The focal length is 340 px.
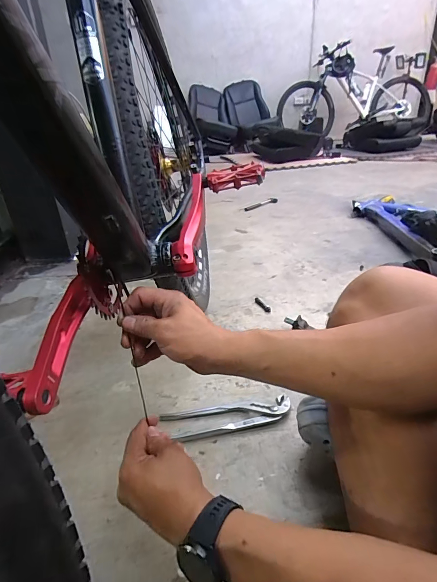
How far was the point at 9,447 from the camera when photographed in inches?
5.65

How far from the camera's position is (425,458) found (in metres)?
0.329

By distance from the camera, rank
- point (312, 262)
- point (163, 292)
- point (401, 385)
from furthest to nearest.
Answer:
point (312, 262) > point (163, 292) > point (401, 385)

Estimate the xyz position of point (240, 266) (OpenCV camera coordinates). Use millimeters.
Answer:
(75, -84, 1146)

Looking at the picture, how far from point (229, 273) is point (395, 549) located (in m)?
0.892

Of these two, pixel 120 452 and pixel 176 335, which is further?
pixel 120 452

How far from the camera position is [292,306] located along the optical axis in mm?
905

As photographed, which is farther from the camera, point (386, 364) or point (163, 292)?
point (163, 292)

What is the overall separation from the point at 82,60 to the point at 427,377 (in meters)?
0.492

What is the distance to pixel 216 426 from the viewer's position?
1.881 ft

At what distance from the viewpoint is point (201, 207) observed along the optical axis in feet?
1.586

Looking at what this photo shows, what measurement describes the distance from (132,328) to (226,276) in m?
0.700

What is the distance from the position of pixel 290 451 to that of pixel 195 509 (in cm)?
24.4

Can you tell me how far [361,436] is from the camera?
366mm

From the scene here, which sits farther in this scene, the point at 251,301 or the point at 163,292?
the point at 251,301

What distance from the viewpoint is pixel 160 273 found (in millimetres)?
429

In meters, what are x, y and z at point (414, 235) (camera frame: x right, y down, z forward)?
(0.644, -0.182, 1.111)

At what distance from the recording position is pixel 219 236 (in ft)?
4.613

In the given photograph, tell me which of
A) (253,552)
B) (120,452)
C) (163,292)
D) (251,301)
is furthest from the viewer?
(251,301)

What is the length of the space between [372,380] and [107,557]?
0.382 meters

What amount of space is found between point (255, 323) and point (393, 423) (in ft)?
1.670

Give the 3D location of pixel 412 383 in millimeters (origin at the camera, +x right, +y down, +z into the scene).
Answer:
(182, 87, 317)

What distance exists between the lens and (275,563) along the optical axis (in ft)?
0.869
